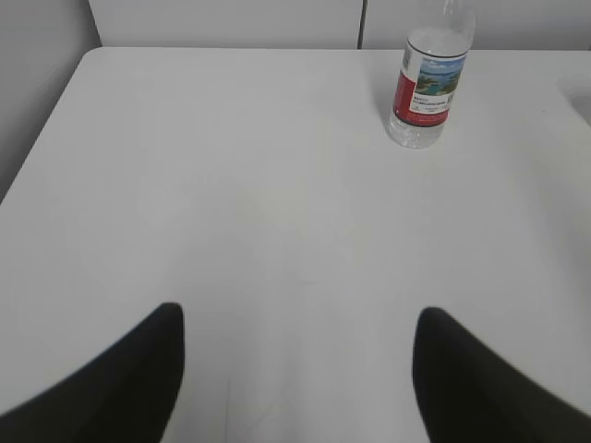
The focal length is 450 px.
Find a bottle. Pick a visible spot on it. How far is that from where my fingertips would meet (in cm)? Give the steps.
Where the fingertips would meet: pixel (306, 331), depth ≈ 12.0 cm
Bottle: pixel (438, 46), depth ≈ 46.6 cm
Ahead = object depth − fingertip depth = 46.6 − 12.0 = 34.6 cm
Right of the fingertips ≈ 14.1 cm
Down from the fingertips ≈ -19.9 cm
Straight-line distance = √(ahead² + right² + down²) = √(34.6² + 14.1² + (-19.9)²) = 42.3 cm
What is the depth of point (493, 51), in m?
0.729
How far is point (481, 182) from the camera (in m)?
0.514
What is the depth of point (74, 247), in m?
0.440
